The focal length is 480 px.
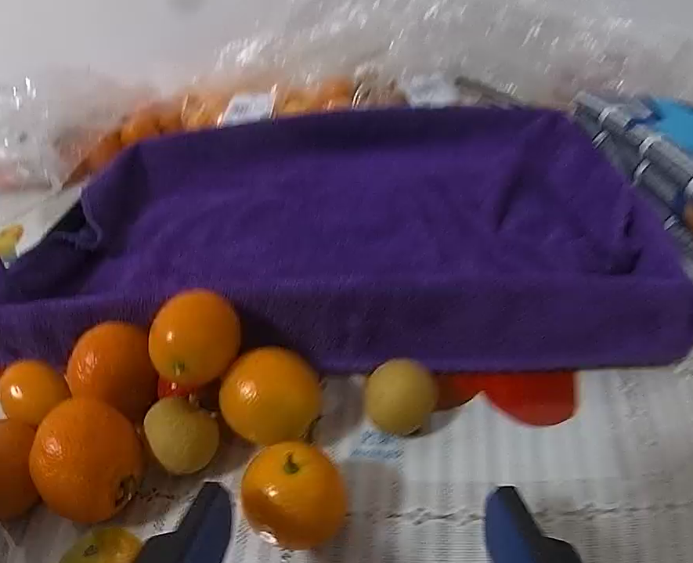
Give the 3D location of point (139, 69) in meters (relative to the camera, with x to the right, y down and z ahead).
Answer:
(-0.237, -0.257, 0.490)

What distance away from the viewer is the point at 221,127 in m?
0.35

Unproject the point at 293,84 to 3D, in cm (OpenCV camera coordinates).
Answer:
(-4.7, -17.7, 40.4)

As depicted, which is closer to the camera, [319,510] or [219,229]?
[319,510]

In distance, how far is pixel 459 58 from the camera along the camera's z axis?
386 mm

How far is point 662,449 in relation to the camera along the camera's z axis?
0.14 m

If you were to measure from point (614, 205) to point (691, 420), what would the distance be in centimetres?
11.1

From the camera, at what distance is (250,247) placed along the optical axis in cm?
26.1

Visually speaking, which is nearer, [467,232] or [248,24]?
[467,232]

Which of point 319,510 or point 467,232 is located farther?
point 467,232

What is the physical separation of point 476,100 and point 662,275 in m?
0.23

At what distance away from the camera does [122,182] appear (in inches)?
12.61

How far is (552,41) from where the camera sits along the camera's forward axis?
385 millimetres

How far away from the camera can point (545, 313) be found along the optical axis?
6.36 inches

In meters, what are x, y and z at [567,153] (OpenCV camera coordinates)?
(0.134, -0.084, 0.271)

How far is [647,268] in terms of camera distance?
0.18m

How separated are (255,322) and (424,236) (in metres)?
0.10

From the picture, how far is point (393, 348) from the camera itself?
0.17m

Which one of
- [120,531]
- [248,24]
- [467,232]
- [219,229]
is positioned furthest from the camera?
[248,24]

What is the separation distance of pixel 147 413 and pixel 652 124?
31.8cm

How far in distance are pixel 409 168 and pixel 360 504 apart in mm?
229

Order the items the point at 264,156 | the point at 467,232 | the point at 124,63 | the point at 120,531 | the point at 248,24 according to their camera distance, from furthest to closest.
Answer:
the point at 124,63, the point at 248,24, the point at 264,156, the point at 467,232, the point at 120,531

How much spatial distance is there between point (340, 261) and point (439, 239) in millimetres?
51
